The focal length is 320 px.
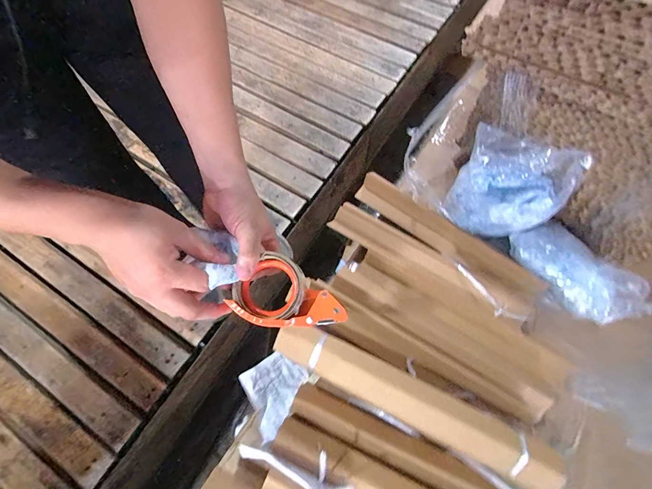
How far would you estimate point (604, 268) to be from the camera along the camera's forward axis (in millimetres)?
715

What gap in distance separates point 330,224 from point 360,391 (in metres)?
0.414

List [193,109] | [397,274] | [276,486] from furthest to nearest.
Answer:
[397,274], [276,486], [193,109]

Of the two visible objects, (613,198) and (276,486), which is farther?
(613,198)

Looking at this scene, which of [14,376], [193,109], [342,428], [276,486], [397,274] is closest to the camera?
[193,109]

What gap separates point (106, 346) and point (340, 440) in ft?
2.473

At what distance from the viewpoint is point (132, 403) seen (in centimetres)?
91.2

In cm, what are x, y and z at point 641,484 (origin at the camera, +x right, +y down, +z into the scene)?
(66.3, 50.6, 68.0)

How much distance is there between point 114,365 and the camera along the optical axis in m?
0.951

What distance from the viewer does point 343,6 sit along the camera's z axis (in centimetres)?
173.1

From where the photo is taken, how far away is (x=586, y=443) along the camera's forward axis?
0.713 metres

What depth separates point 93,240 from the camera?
32.1 centimetres

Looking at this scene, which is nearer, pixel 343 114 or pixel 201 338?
pixel 201 338

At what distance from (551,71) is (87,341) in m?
1.346

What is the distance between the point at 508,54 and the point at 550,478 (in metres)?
0.747

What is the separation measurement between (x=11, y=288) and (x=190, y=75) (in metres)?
1.114

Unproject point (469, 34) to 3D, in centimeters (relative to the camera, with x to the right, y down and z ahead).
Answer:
(28.4, -41.7, 64.0)

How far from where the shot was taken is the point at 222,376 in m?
1.054

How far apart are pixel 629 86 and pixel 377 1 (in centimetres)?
159.5

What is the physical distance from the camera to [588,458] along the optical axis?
2.340 ft

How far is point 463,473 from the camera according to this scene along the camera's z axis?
641mm

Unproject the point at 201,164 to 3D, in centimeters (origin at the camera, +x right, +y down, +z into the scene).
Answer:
(-15.6, -10.0, 40.6)

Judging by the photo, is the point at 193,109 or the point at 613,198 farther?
the point at 613,198
